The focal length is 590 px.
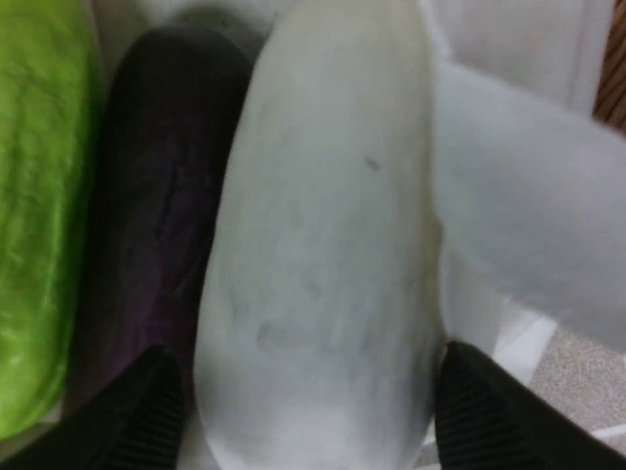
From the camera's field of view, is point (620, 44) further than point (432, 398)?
Yes

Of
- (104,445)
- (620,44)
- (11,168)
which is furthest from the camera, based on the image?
(620,44)

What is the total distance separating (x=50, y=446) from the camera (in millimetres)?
78

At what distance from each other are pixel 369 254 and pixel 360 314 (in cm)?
1.1

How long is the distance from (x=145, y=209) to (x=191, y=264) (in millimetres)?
17

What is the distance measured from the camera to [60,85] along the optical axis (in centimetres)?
13.6

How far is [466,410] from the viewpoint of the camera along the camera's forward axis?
0.328 ft

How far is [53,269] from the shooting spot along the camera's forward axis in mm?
131

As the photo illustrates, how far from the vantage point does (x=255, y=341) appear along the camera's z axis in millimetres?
104

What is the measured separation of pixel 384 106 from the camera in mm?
103

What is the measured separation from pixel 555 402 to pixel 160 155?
13.5 cm

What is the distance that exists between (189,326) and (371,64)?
7.2cm

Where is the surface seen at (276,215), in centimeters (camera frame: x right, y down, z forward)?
(-0.6, -0.3, 10.2)

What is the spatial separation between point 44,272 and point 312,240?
0.217 feet

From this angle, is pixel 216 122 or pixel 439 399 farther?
pixel 216 122

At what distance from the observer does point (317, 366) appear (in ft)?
0.338

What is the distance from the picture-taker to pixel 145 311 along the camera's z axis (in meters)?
0.134

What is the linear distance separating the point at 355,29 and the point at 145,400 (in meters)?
0.072

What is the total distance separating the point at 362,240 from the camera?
0.102 metres

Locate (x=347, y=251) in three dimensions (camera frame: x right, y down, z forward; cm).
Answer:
(0.6, 0.3, 10.2)

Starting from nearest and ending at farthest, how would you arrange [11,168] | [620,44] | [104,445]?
[104,445], [11,168], [620,44]

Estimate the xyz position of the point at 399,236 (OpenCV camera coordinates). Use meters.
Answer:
(0.015, 0.000, 0.104)

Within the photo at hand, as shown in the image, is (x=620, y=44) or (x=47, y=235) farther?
(x=620, y=44)
